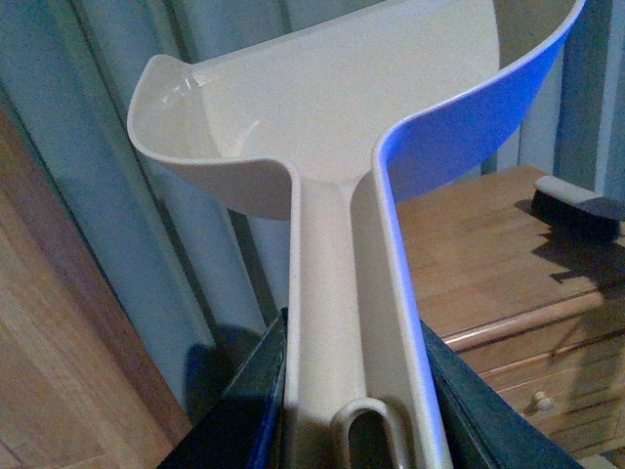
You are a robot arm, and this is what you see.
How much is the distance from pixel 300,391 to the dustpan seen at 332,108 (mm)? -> 185 mm
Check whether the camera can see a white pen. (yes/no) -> No
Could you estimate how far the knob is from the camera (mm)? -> 546 mm
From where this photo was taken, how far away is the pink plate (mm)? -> There isn't a pink plate in this view.
